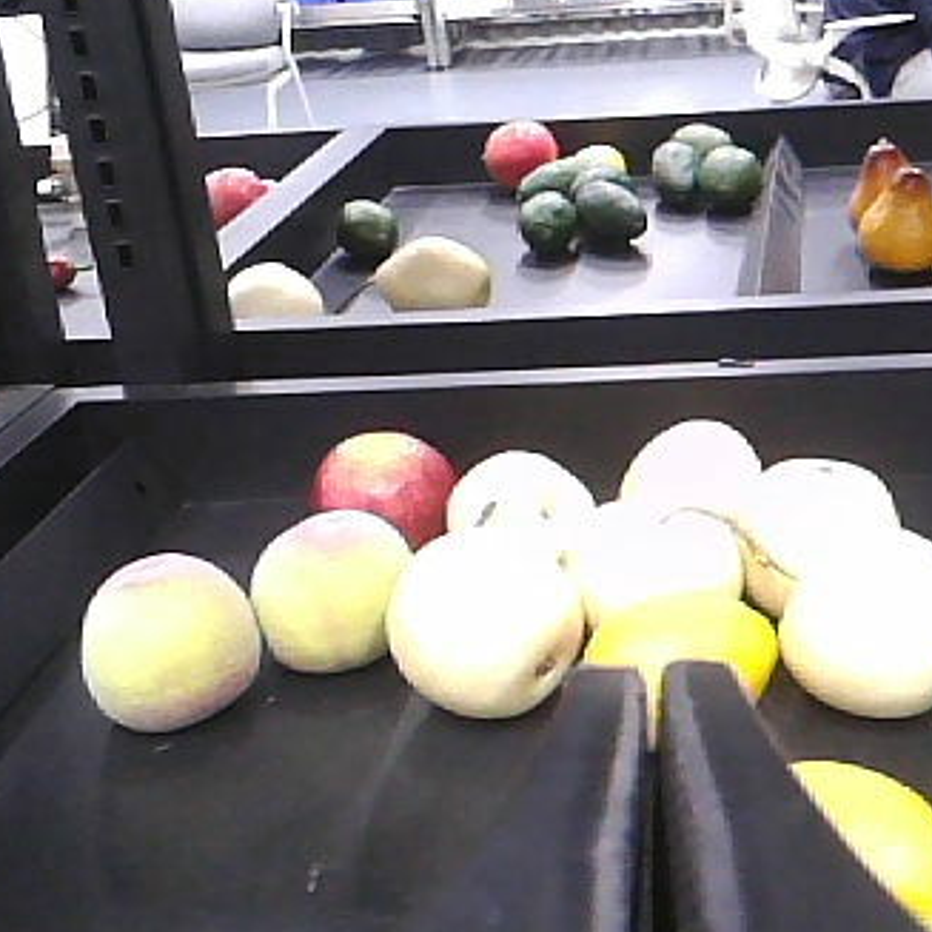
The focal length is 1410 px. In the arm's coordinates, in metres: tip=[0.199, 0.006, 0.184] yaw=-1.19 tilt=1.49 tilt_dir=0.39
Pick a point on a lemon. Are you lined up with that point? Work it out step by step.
Lemon: at (890, 827)
Going straight down, the gripper lands: below the image
Error right in the image ≈ 0.079 m
Error up in the image ≈ 0.256 m
Image right, in the arm's axes = (cos(yaw), sin(yaw)) = (cos(-1.19), sin(-1.19)) = (0.372, -0.928)
Image up, in the arm's axes = (-sin(yaw), cos(yaw)) = (0.928, 0.372)
Move = error right × image right + error up × image up = 0.079 × (0.372, -0.928) + 0.256 × (0.928, 0.372) = (0.267, 0.022) m
New position = tip + move = (0.199, 0.006) + (0.267, 0.022) = (0.466, 0.028) m
Distance to move = √(0.267² + 0.022²) = 0.268 m
Lined up (within 0.02 m)? 0.268 ≥ 0.02, so no
